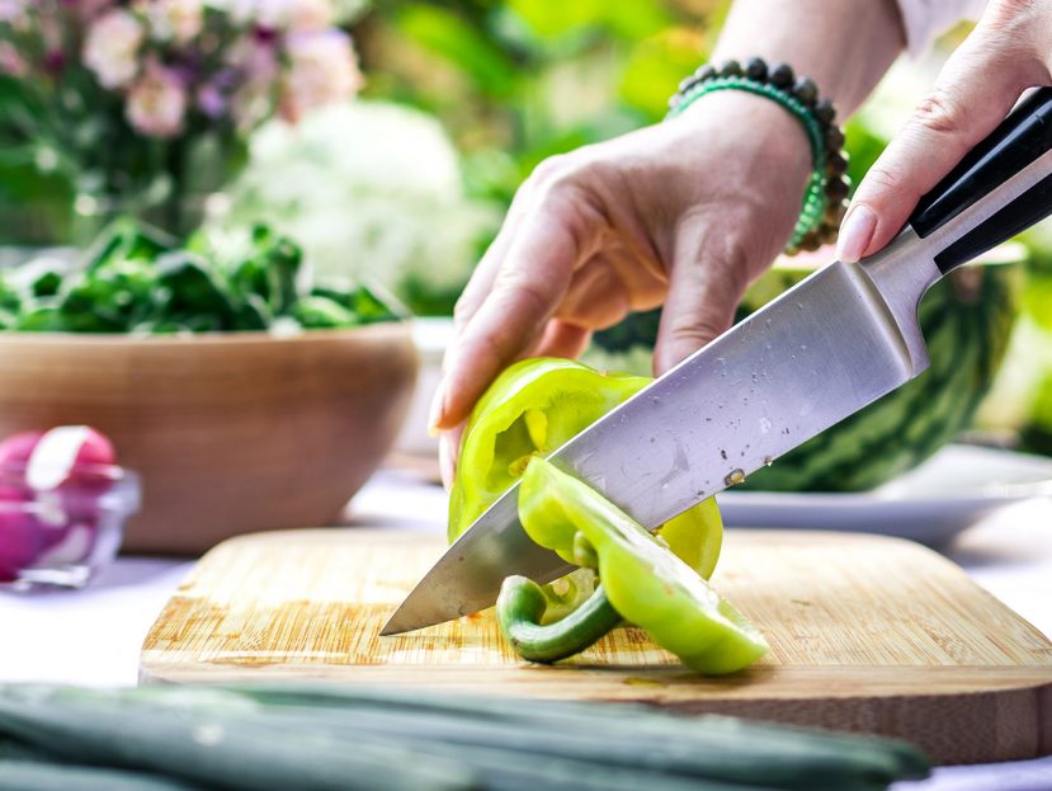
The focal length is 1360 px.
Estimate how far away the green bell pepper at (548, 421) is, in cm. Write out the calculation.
Edges: (451, 486), (722, 524)
True size: about 23.3 cm
Size in pixels = sqrt((722 - 451)^2 + (524 - 486)^2) = 274 px
Depth = focal length * true size / size in pixels = 1360 * 23.3 / 274 = 115.6 cm
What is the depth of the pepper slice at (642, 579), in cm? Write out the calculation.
Edges: (521, 483), (758, 662)
True size: about 20.4 cm
Size in pixels = sqrt((758 - 521)^2 + (662 - 483)^2) = 297 px
Depth = focal length * true size / size in pixels = 1360 * 20.4 / 297 = 93.4 cm
